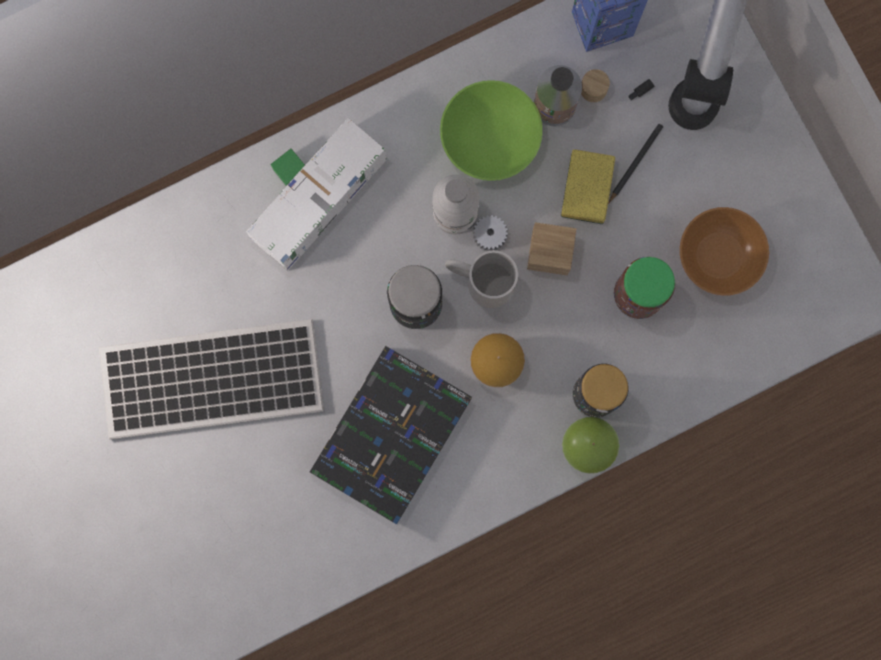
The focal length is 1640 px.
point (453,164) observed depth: 2.29 m.
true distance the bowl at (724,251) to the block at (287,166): 0.63 m.
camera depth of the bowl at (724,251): 2.31 m.
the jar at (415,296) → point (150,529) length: 0.50 m.
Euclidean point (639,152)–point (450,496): 0.56 m.
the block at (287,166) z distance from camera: 2.29 m.
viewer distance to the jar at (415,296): 2.17 m.
